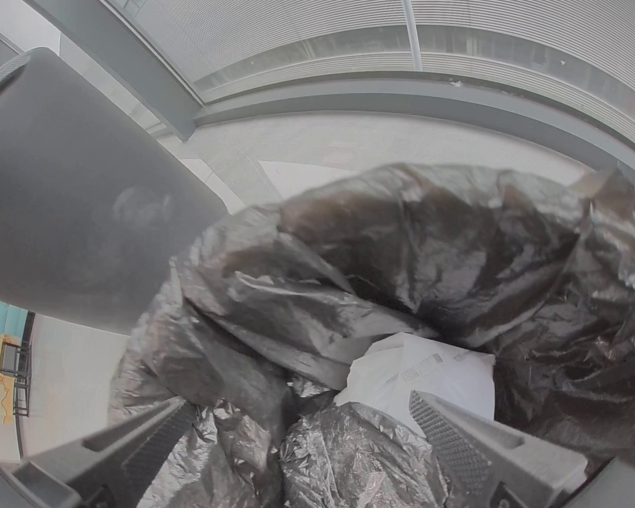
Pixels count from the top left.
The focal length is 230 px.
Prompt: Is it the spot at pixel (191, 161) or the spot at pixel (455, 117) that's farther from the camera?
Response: The spot at pixel (191, 161).

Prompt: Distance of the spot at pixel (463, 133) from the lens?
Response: 351mm.

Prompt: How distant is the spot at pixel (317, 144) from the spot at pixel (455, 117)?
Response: 277mm.

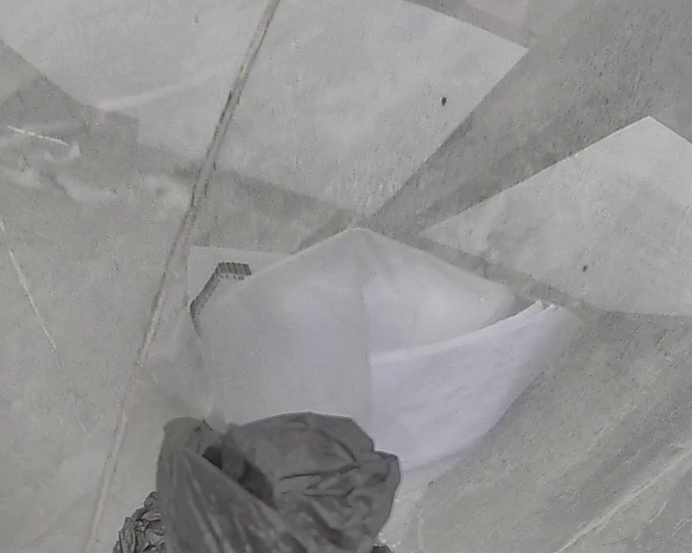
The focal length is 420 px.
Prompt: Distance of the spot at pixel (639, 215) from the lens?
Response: 147mm.

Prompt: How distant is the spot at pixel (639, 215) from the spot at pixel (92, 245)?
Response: 201mm.

